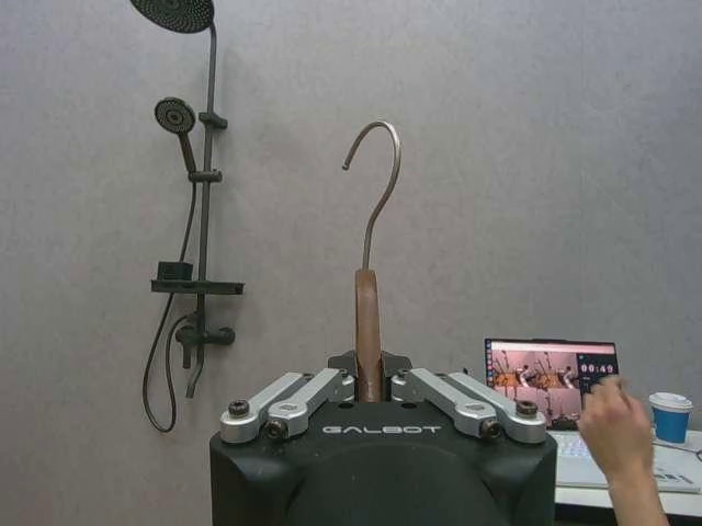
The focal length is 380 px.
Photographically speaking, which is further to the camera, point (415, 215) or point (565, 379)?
point (415, 215)

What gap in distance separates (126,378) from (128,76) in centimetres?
107.8

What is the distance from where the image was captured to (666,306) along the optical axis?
112.8 centimetres

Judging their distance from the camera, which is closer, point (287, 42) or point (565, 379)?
point (565, 379)

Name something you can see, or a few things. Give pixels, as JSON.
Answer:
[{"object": "wooden hanger", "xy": [368, 318]}, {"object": "metal hook", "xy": [395, 173]}]

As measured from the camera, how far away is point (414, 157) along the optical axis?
1.234 m

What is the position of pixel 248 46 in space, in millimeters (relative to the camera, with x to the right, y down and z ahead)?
(-355, -701, 1314)

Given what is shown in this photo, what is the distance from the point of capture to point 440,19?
1.245 meters

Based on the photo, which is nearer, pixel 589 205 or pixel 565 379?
pixel 565 379

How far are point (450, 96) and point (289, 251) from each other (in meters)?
0.726

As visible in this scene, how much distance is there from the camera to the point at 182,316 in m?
1.283

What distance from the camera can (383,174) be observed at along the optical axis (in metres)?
1.213

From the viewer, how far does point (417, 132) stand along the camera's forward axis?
123.7cm

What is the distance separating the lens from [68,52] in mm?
1395

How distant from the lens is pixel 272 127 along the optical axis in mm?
1291

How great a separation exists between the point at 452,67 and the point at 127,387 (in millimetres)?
1539

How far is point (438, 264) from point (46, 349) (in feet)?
4.633

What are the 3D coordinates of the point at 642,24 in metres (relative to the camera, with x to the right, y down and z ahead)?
(0.899, -0.692, 1.176)
